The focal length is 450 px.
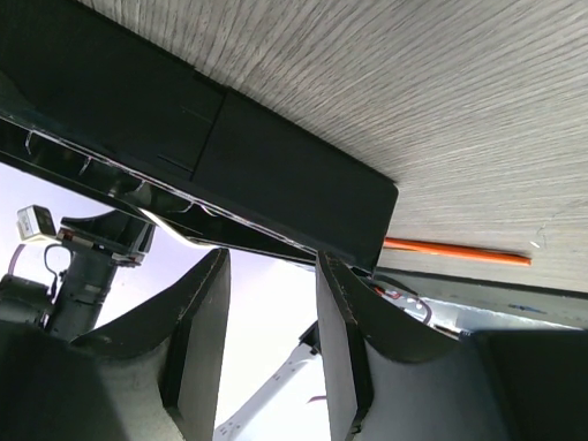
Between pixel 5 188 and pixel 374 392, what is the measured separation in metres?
0.93

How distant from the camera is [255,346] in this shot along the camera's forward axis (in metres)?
1.00

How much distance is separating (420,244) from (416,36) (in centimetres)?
25.2

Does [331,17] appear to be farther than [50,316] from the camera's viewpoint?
No

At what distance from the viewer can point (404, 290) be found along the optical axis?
647mm

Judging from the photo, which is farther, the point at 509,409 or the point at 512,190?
the point at 512,190

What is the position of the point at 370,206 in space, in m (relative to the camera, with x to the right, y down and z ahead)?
(0.038, -0.007, 0.225)

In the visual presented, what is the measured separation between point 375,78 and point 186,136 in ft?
0.27

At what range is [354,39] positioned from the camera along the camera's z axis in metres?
0.13

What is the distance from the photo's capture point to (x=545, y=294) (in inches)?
14.95

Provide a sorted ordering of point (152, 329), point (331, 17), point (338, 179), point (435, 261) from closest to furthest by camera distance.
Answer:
point (152, 329) < point (331, 17) < point (338, 179) < point (435, 261)

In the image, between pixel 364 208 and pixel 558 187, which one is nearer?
pixel 558 187

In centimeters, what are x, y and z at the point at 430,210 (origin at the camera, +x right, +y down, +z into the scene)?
(7.9, -0.6, 26.5)

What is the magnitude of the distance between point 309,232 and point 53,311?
0.46m

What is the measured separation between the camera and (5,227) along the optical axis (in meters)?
0.81

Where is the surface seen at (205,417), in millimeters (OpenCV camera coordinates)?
(-20, 43, 101)

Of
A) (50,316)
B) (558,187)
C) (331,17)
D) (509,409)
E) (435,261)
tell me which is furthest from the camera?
(50,316)

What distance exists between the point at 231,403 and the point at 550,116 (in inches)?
37.86

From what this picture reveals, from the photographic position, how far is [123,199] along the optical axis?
415mm

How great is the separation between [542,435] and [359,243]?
18.9cm

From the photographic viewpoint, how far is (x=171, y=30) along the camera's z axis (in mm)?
162

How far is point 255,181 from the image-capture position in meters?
0.20

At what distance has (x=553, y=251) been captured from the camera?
25.7 centimetres
